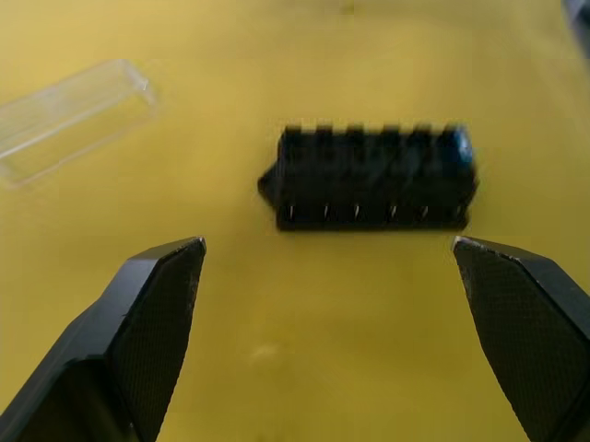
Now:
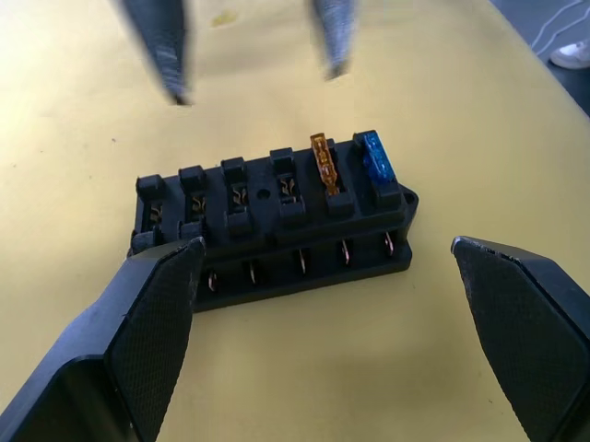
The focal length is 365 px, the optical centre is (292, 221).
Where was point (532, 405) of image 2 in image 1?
on the gripper
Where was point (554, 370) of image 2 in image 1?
on the gripper
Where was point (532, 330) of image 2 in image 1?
on the gripper
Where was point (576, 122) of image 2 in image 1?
out of view
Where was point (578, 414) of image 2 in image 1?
on the gripper
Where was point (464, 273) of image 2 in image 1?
on the gripper
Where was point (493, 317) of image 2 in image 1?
on the gripper
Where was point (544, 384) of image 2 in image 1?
on the gripper
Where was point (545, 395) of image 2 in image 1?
on the gripper
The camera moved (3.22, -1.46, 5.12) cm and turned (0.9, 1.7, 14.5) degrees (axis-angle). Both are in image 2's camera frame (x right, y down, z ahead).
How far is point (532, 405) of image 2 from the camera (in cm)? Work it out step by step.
In image 1: it moves with the camera, so can't triangulate
Depth: about 6.9 cm
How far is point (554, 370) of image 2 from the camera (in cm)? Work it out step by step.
In image 1: it moves with the camera, so can't triangulate
Depth: about 6.4 cm
